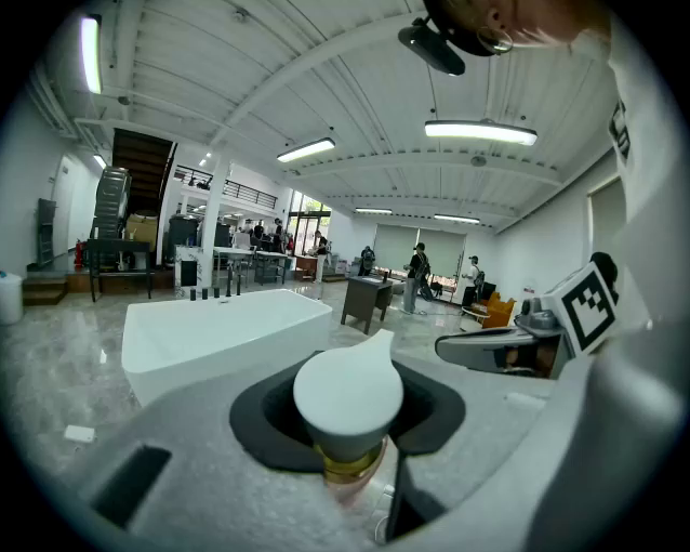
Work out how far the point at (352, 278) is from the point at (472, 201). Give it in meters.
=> 3.670 m.
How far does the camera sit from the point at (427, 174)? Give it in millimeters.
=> 2693 mm.
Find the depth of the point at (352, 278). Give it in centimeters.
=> 239.7 cm.
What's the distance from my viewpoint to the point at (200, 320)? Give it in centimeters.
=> 80.9 cm.
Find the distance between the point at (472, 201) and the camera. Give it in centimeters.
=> 321.7 cm.
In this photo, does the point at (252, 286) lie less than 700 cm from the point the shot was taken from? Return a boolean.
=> True
